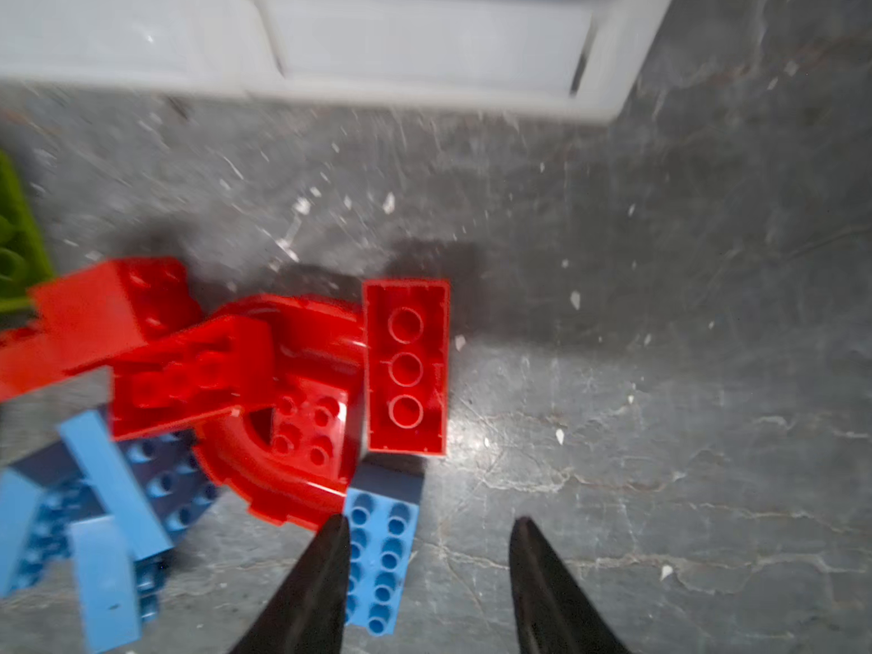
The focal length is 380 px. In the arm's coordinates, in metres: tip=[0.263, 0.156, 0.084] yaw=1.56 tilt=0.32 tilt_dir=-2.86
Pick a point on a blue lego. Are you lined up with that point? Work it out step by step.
Blue lego: pixel (382, 494)
Where the gripper would land: (457, 412)
Gap right in the picture: about -0.032 m
Gap up in the picture: about -0.030 m
Picture right, in the arm's axes = (cos(yaw), sin(yaw)) = (cos(1.56), sin(1.56)) = (0.011, 1.000)
Picture up, in the arm's axes = (-sin(yaw), cos(yaw)) = (-1.000, 0.011)
Move = gap right * picture right + gap up * picture up = -0.032 * (0.011, 1.000) + (-0.030) * (-1.000, 0.011) = (0.030, -0.032) m
Goal = tip + move = (0.263, 0.156) + (0.030, -0.032) = (0.293, 0.124) m
Distance to move = sqrt(0.030^2 + (-0.032)^2) = 0.044 m
Lined up (within 0.02 m)? 0.044 >= 0.02, so no
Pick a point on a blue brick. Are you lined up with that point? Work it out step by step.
Blue brick: pixel (121, 582)
Where the gripper would land: (457, 412)
Gap right in the picture: about -0.149 m
Gap up in the picture: about -0.073 m
Picture right, in the arm's axes = (cos(yaw), sin(yaw)) = (cos(1.56), sin(1.56)) = (0.011, 1.000)
Picture up, in the arm's axes = (-sin(yaw), cos(yaw)) = (-1.000, 0.011)
Move = gap right * picture right + gap up * picture up = -0.149 * (0.011, 1.000) + (-0.073) * (-1.000, 0.011) = (0.071, -0.150) m
Goal = tip + move = (0.263, 0.156) + (0.071, -0.150) = (0.334, 0.006) m
Distance to move = sqrt(0.071^2 + (-0.150)^2) = 0.166 m
Lined up (within 0.02 m)? 0.166 >= 0.02, so no
